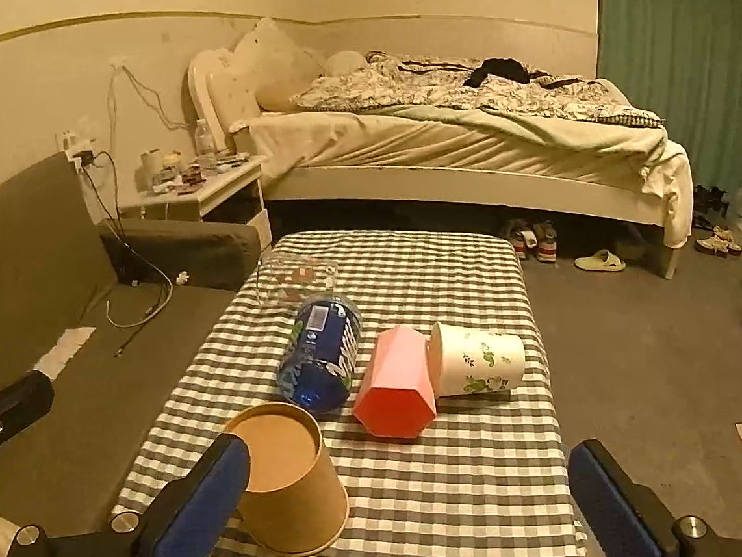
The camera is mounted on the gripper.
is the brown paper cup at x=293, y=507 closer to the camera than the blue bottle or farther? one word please closer
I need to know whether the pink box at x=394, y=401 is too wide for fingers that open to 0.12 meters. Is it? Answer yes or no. No.
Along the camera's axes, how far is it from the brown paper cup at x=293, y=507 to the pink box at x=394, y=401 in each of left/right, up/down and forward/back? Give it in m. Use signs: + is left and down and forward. -0.061, -0.053, +0.093
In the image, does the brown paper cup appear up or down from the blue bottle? down
